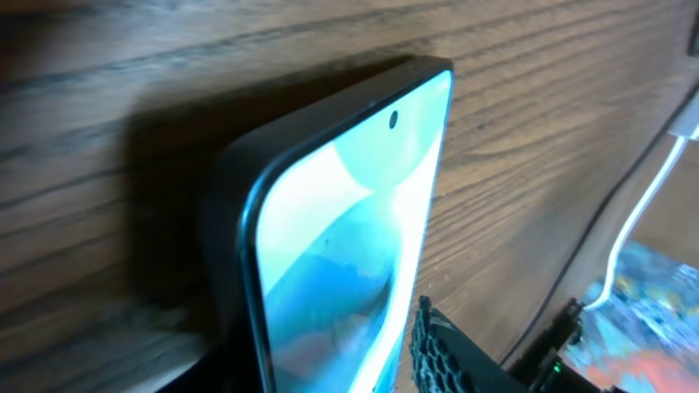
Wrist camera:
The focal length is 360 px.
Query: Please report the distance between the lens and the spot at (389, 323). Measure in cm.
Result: ~11.5 cm
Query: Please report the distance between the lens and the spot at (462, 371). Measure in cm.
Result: ~6.2 cm
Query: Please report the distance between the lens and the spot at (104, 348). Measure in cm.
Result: ~6.9 cm
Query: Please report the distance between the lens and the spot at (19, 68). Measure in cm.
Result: ~4.4 cm
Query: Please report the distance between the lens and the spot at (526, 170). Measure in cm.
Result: ~17.5 cm
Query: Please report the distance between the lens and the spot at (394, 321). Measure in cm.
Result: ~11.9 cm
